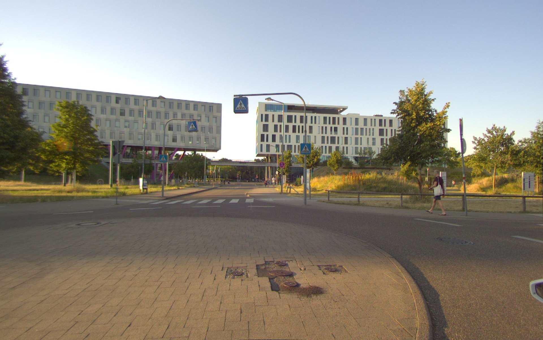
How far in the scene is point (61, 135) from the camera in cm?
2473

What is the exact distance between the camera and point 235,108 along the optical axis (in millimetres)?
15723

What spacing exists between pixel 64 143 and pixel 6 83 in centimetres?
773

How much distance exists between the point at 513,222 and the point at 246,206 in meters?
10.3

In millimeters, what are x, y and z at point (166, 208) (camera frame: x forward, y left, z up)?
(13195, 5071, -1639)

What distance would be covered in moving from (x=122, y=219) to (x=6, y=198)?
13174mm

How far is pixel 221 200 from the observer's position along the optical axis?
57.3 feet

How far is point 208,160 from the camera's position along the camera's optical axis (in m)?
70.0

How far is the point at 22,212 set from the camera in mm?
12408

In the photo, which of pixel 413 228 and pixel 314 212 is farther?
pixel 314 212

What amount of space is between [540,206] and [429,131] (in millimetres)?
5916

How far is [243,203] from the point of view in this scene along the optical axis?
50.9 ft

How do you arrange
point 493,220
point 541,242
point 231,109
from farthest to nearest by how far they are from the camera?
point 231,109 > point 493,220 > point 541,242

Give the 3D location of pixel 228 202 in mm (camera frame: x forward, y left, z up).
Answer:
(16004, 2570, -1657)

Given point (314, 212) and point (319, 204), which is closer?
point (314, 212)

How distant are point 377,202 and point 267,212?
6930 millimetres

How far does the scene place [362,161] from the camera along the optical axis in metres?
79.9

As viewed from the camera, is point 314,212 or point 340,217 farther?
point 314,212

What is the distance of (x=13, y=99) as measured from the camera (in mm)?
18810

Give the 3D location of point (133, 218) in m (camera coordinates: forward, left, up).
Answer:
(9.83, 4.93, -1.57)

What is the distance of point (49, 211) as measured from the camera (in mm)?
12612

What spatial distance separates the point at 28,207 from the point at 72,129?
14.4 meters

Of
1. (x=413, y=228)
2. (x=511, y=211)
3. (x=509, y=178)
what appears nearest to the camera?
(x=413, y=228)
